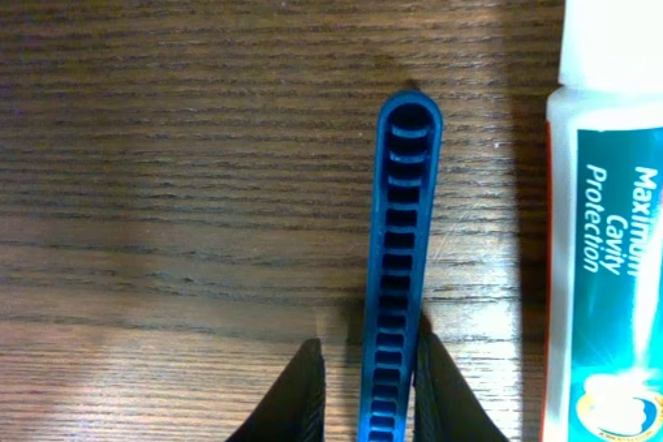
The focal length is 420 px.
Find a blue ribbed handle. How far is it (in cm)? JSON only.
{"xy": [410, 124], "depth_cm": 7.3}
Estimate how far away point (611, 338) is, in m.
0.07
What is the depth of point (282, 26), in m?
0.07
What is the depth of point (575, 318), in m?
0.07
